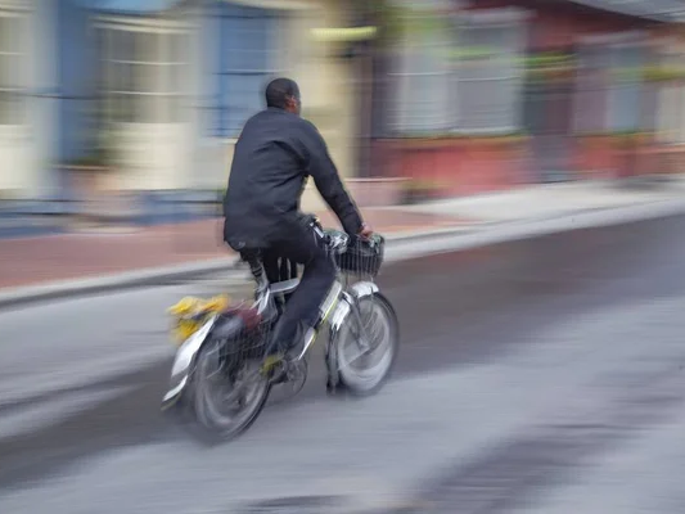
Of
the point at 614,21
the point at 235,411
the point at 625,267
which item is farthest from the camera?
the point at 614,21

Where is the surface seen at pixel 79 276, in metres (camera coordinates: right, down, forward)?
(-2.41, 0.18, 9.30)

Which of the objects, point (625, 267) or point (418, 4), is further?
point (418, 4)

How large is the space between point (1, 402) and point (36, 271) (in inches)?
153

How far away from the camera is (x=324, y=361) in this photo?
5886 mm

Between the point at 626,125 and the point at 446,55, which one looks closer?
the point at 446,55

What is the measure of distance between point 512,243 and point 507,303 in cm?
372

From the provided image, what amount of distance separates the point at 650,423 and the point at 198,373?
7.82 feet

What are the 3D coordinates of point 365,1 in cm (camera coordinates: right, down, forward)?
(32, -355, 1419)

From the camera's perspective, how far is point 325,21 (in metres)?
14.5

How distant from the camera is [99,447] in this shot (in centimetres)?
496

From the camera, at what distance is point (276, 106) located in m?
5.29

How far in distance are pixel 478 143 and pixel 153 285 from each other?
9.06m

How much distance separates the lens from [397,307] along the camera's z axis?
328 inches

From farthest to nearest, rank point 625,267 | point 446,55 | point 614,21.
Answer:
point 614,21
point 446,55
point 625,267

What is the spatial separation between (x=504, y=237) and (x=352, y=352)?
7.15 m

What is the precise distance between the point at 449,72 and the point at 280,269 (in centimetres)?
1182

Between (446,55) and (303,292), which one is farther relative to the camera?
(446,55)

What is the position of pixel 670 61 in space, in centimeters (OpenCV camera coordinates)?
(702, -420, 2193)

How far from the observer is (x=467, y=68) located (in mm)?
17308

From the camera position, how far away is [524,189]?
1773 cm

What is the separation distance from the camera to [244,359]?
5151mm

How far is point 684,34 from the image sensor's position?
22.2 m
